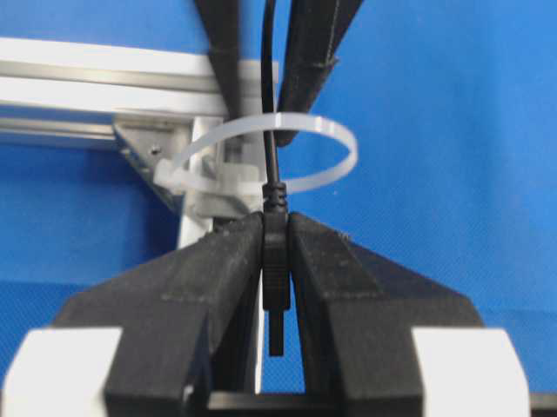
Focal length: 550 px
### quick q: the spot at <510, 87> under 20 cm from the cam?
No

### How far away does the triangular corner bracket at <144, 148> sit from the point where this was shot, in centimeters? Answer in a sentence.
In camera coordinates, the triangular corner bracket at <144, 148> has a depth of 19.6 cm.

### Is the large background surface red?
No, the background surface is blue.

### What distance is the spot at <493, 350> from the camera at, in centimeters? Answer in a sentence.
The picture puts the spot at <493, 350> at a depth of 6.5 cm.

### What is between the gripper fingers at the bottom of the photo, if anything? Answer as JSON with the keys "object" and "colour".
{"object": "thin cord-like strip", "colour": "black"}

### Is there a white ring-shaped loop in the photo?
Yes, there is a white ring-shaped loop in the upper middle of the photo.

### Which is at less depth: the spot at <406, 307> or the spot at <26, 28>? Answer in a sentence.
In the depth comparison of the spot at <406, 307> and the spot at <26, 28>, the closer one is the spot at <406, 307>.

